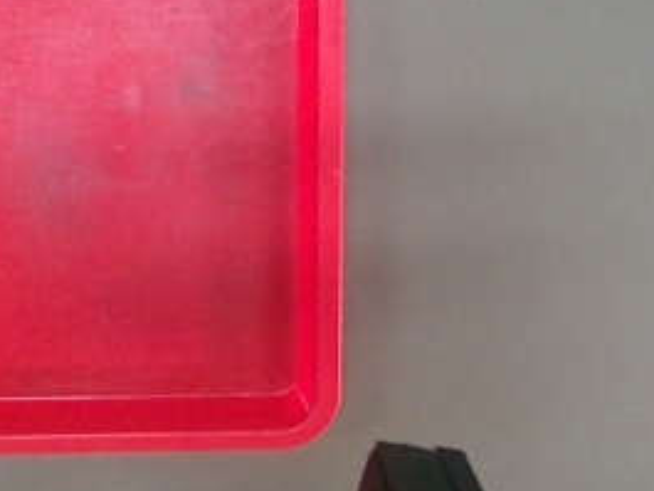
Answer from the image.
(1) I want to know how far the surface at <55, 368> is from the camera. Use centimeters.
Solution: 60.6
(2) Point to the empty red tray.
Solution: <124, 169>
